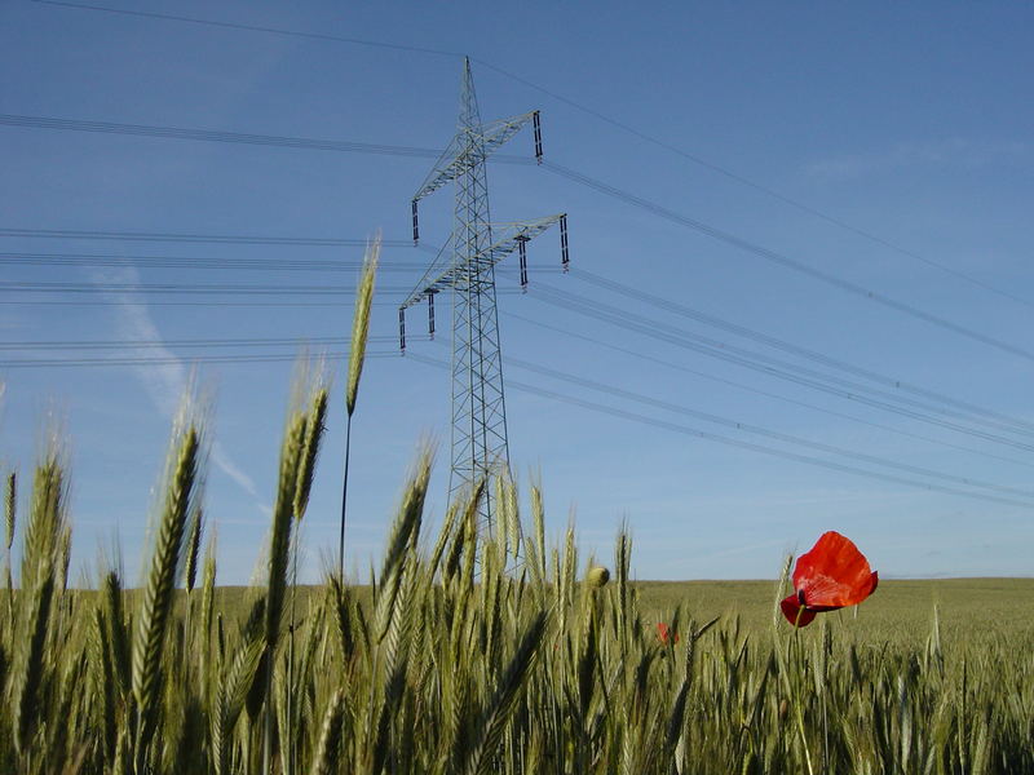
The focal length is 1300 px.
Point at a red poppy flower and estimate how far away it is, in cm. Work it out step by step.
Pixel: (829, 579)
Edge pixels: (786, 618), (860, 552)
Span in pixels = sqrt((860 - 786)**2 + (618 - 552)**2) = 99 px
Real span ~ 6.3 cm
Distance = focal length * real span / span in pixels = 1300 * 6.3 / 99 = 82.7 cm
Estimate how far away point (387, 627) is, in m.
0.527
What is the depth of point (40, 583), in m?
0.497
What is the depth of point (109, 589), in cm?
56.2
